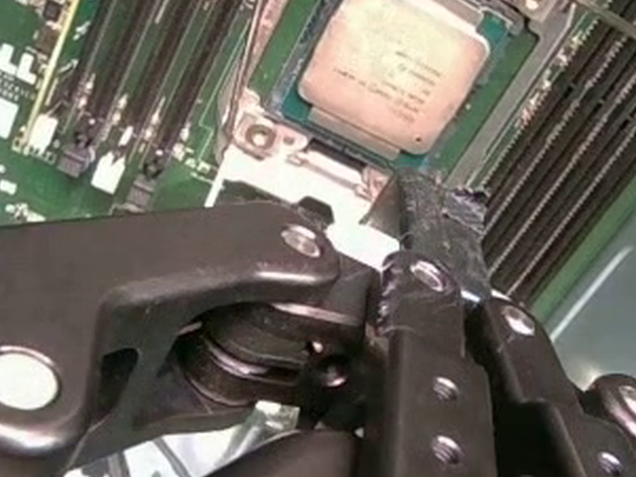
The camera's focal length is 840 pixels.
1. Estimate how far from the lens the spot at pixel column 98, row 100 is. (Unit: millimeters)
Approx. 239 millimeters.
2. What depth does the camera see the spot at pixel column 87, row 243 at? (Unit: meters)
Approx. 0.092 meters.
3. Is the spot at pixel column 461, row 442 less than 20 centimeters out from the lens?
Yep.
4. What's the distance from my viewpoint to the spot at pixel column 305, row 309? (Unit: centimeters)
Approx. 11.0 centimeters.
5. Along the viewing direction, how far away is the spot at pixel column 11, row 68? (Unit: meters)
Approx. 0.241 meters.
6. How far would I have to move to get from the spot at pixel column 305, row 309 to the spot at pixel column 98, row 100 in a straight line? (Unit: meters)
Approx. 0.150 meters.
